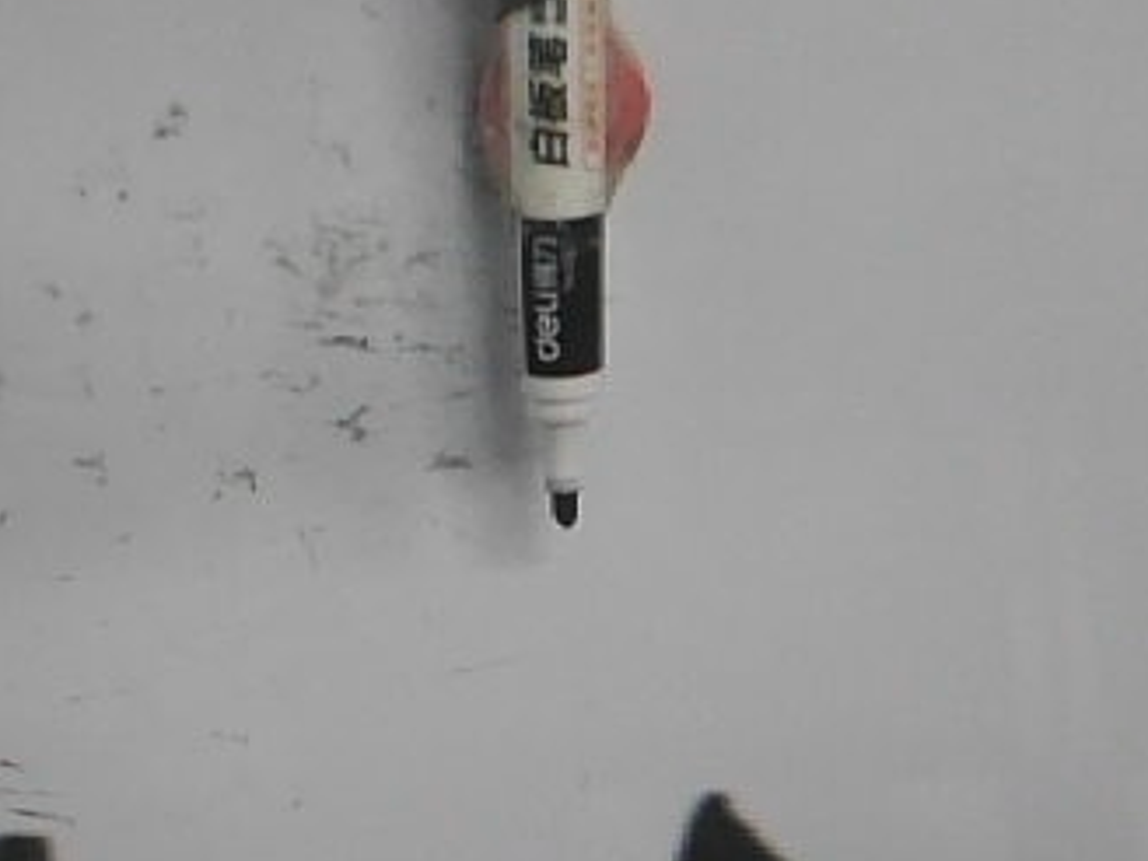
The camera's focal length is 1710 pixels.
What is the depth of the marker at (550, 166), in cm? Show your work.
Actual size ~ 1.6 cm
Edges: (509, 166), (607, 166)
Apparent size = 607 - 509 = 98 px
Depth = focal length * actual size / apparent size = 1710 * 1.6 / 98 = 27.9 cm
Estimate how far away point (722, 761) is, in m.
0.35
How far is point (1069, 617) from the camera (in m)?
0.34
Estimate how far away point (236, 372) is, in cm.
31.9
